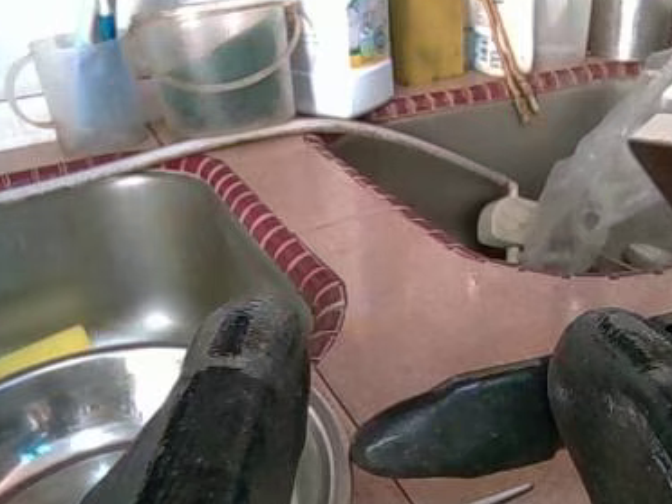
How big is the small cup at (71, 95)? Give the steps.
Physical size ≈ 8.7 cm
Edges: (58, 35), (85, 153)
Apparent size = sqrt((85 - 58)^2 + (153 - 35)^2) = 121 px
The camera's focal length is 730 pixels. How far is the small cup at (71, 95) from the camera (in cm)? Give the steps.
Distance = focal length * physical size / apparent size = 730 * 8.7 / 121 = 52.5 cm
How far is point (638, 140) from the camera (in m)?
0.158
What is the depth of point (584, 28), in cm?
69.7
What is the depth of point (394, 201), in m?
0.438
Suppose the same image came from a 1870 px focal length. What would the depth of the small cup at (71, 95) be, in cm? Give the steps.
Distance = focal length * physical size / apparent size = 1870 * 8.7 / 121 = 134.5 cm
